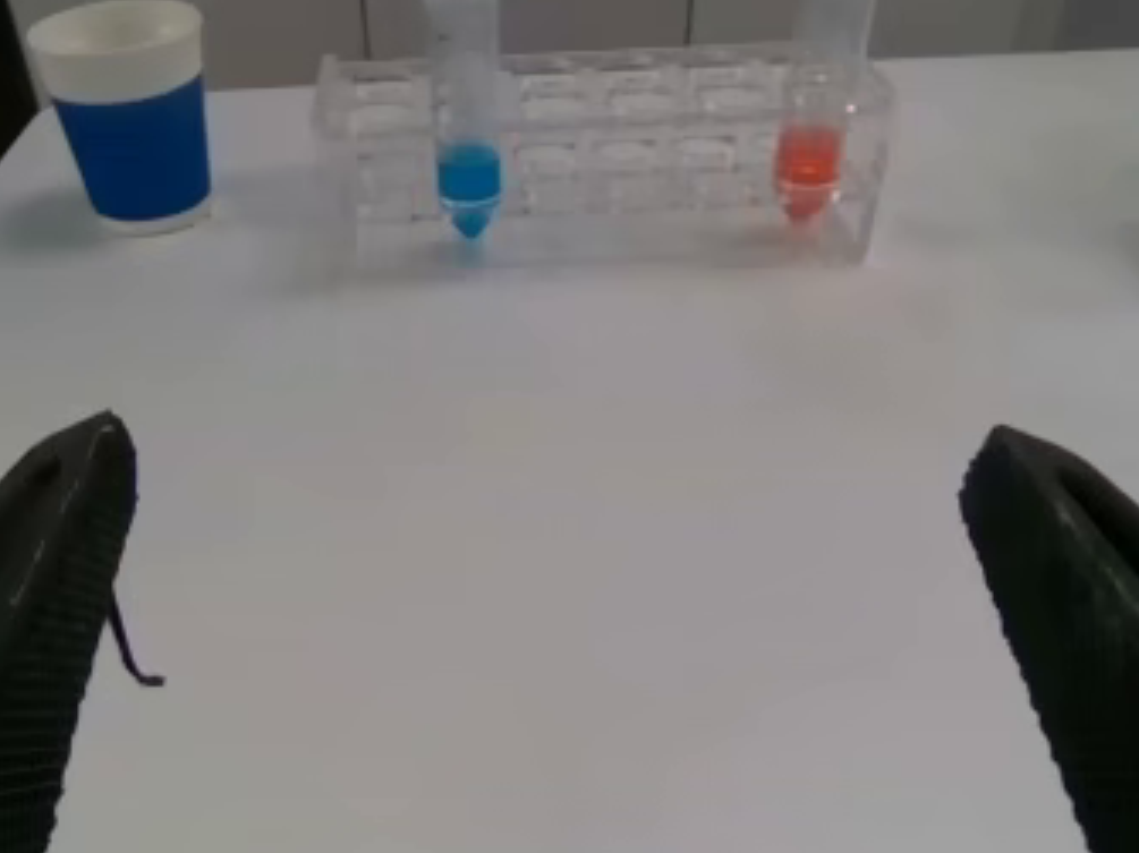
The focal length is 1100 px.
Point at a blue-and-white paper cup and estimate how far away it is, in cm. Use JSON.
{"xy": [113, 45], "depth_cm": 51.3}
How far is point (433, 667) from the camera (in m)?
0.320
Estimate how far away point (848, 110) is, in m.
0.455
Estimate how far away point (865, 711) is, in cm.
30.1
